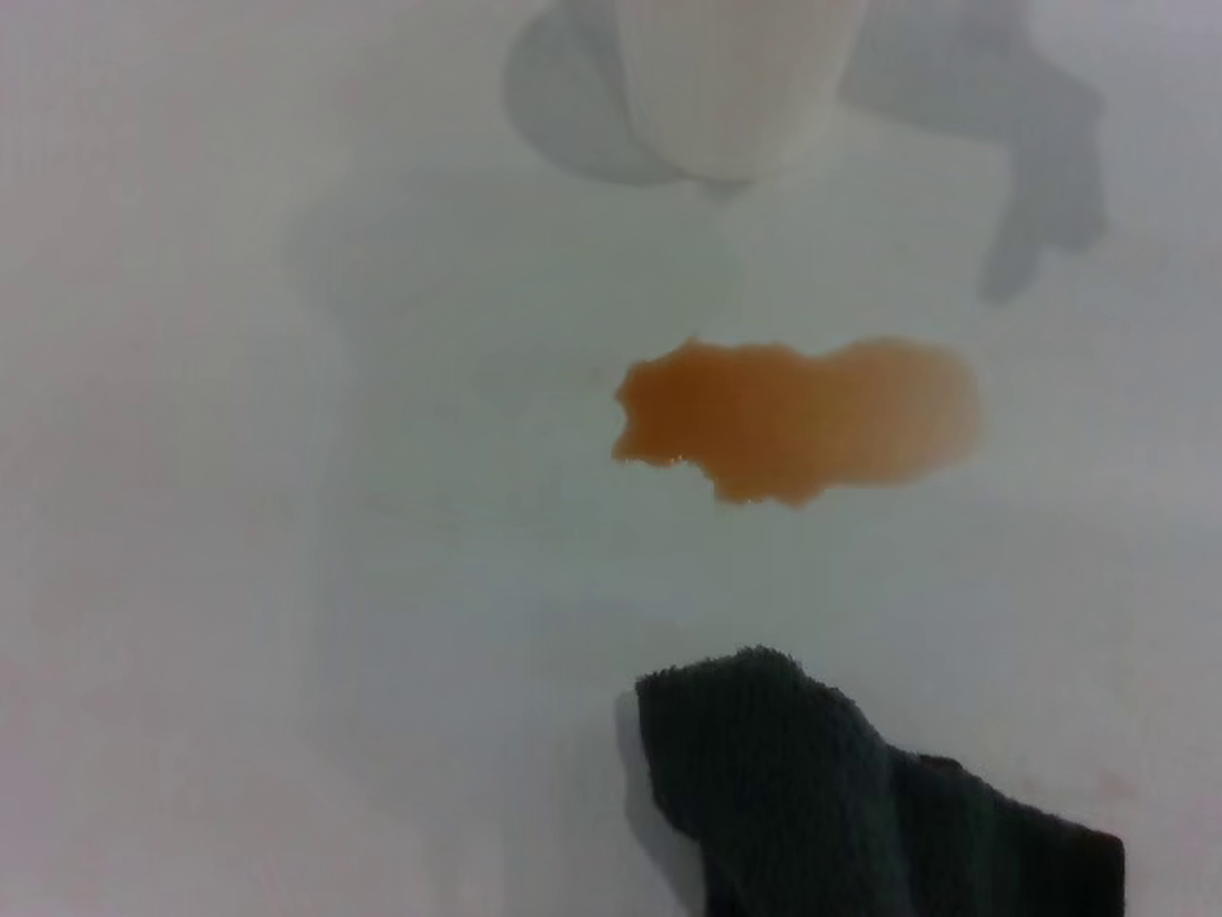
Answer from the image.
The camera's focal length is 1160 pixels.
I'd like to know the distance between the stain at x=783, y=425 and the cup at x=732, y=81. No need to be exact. 0.08 metres
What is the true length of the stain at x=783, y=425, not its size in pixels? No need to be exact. 0.08 metres
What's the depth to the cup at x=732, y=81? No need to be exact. 0.26 metres
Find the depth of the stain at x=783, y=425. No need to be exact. 0.26 metres
